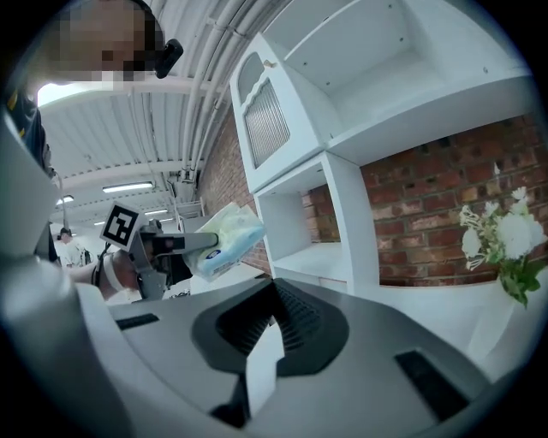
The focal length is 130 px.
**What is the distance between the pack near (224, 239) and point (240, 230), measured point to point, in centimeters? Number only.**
3

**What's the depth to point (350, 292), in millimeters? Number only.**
216

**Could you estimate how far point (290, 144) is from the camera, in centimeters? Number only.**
27

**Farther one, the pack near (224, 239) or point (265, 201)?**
point (265, 201)

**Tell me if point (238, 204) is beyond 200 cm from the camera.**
No

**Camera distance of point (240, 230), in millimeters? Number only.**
222

